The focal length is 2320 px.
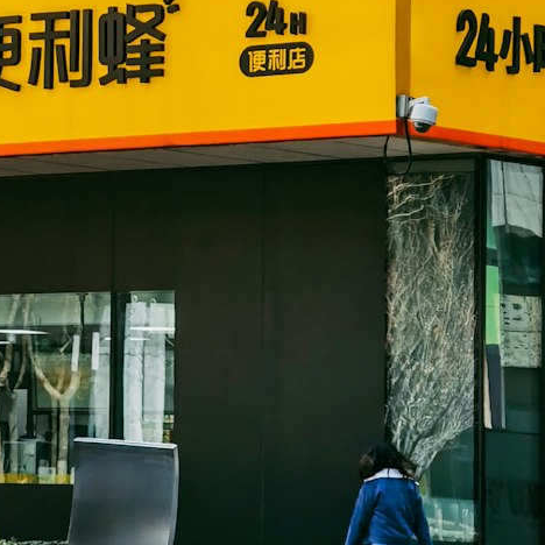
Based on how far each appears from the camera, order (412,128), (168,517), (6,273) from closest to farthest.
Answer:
(168,517) → (412,128) → (6,273)

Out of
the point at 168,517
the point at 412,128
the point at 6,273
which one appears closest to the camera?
the point at 168,517

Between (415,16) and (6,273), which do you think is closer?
(415,16)

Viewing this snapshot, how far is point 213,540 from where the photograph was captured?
24.9 m

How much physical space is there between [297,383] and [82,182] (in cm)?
360

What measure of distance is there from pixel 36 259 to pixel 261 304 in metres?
3.02

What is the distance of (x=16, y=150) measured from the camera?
24.5 metres

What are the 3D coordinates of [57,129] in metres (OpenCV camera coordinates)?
(-2.24, -1.49, 24.18)

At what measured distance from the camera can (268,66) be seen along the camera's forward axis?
904 inches

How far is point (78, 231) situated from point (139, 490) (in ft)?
53.8

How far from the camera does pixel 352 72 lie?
887 inches

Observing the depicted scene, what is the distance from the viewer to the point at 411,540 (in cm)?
2043

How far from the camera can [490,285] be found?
23914 mm

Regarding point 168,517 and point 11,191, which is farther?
point 11,191

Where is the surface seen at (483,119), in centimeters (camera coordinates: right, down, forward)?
(210, -152, 2325)

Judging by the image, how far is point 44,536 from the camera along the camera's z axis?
26.1 metres

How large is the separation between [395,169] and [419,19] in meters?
2.07

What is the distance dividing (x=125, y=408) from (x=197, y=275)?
1732mm

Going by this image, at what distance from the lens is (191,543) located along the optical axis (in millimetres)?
25109

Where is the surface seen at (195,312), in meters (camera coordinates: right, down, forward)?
(-0.85, 0.44, 25.35)

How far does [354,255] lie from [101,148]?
2.89 meters

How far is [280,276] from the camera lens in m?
24.9

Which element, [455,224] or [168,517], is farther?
[455,224]
